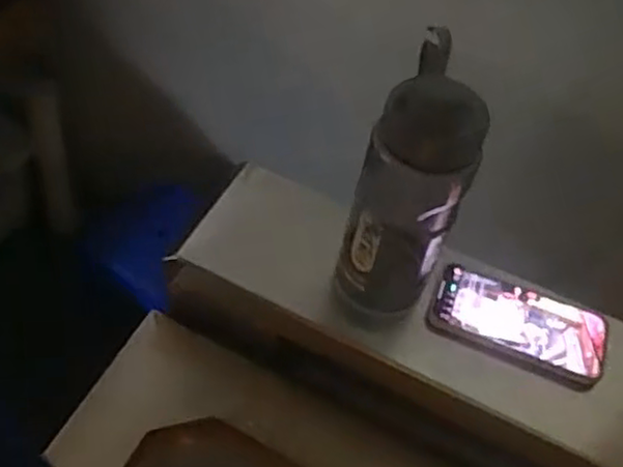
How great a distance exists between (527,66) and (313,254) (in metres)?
0.91

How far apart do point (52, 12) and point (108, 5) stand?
124mm

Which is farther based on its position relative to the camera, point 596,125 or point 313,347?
point 596,125

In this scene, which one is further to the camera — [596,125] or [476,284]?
[596,125]

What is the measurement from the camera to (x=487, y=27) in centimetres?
140.7

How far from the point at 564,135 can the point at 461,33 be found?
0.997 ft

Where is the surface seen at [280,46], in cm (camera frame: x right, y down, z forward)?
(-7.0, -41.8, 154.6)

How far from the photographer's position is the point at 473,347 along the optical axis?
69.2 centimetres

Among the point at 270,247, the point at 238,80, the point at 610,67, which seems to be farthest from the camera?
the point at 238,80

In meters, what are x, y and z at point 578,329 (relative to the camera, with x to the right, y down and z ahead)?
(0.254, 0.092, 0.702)

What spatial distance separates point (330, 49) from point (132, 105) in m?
0.51

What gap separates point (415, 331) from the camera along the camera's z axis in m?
0.70

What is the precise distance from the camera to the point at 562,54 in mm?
1434

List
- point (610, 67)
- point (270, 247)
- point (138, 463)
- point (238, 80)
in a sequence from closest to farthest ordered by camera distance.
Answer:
point (138, 463), point (270, 247), point (610, 67), point (238, 80)

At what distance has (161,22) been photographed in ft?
5.05

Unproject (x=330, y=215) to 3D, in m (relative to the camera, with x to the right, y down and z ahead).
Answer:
(0.019, -0.019, 0.766)

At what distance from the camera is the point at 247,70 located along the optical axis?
1606 mm

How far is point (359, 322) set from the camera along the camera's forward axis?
70.4 centimetres

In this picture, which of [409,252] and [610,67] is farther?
[610,67]

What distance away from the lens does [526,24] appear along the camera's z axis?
1398 millimetres

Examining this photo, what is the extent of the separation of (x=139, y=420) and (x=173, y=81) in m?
1.11

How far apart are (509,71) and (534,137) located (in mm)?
149

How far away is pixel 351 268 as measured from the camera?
668 millimetres
